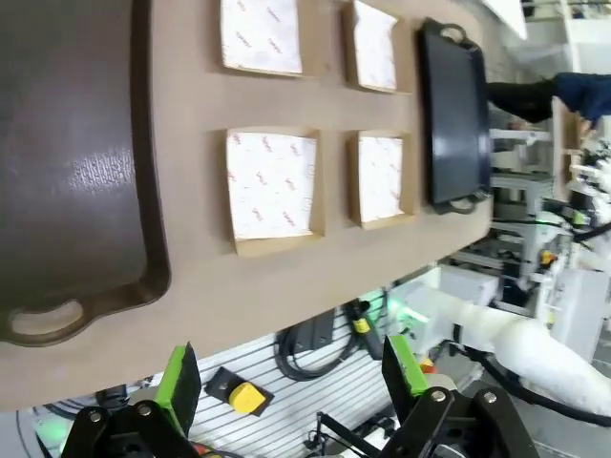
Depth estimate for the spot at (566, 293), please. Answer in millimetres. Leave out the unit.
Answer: 1704
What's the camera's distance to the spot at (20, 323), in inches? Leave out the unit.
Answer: 10.4
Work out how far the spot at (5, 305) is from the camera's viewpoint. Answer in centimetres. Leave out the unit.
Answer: 25.2
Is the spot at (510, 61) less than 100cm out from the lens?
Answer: no
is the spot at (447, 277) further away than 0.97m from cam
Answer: yes
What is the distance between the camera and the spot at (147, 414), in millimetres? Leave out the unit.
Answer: 89
